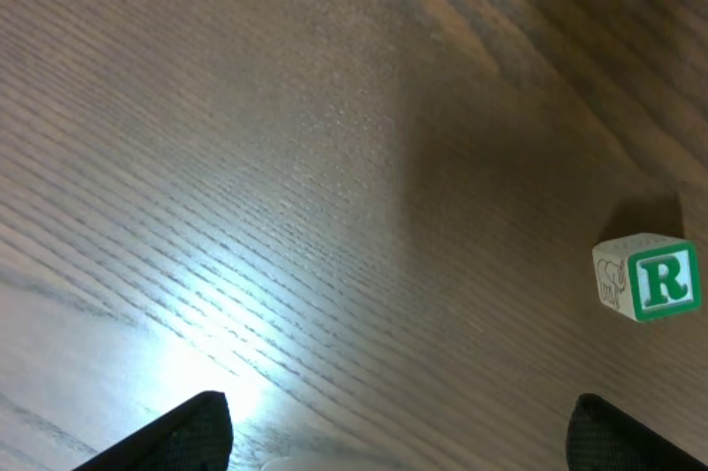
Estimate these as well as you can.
**Question:** Is the block @ 644,262 left or right of the robot hand?
**Answer:** right

**Question:** How far past the fingertips, in the pointing direction, is the block @ 644,262, in cm? Just the number.
**Answer:** 9.6

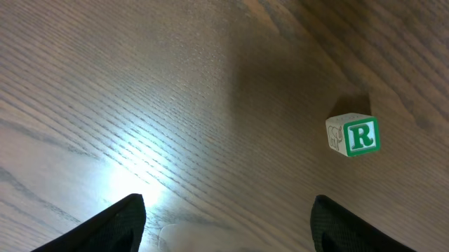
**Question:** Is the block left or right of the robot hand?
**Answer:** right

**Question:** How far past the fingertips, in the pointing direction, is the block, in cm? Just the number.
**Answer:** 9.6

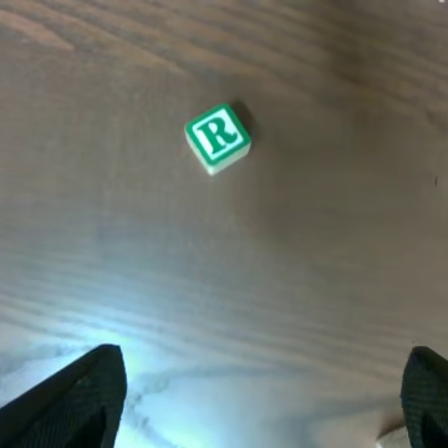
**Question:** Is the block @ 217,136 left or right of the robot hand?
**Answer:** left

**Question:** How far past the fingertips, in the pointing direction, is the block @ 217,136, in cm? Just the number.
**Answer:** 16.3

